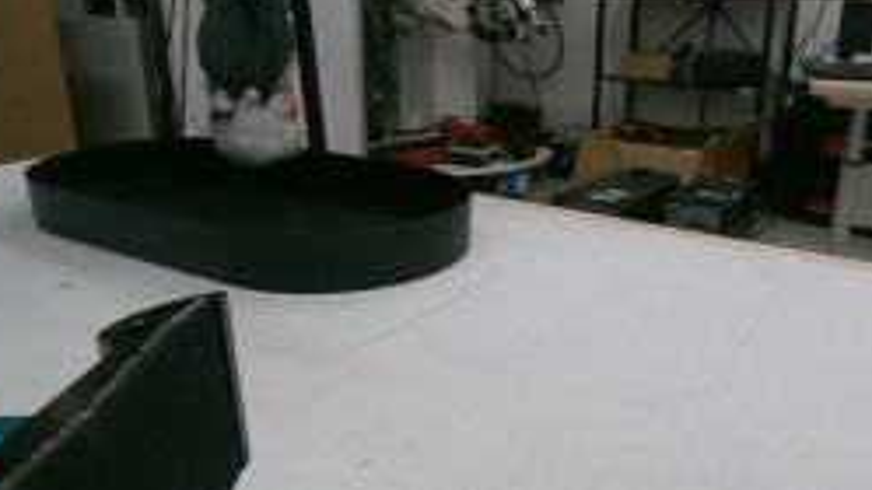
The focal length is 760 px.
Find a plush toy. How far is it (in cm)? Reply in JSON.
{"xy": [246, 36], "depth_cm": 45.1}
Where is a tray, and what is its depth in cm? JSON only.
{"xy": [173, 218], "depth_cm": 37.1}
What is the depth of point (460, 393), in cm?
27.3
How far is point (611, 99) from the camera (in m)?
3.43
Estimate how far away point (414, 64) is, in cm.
313.1
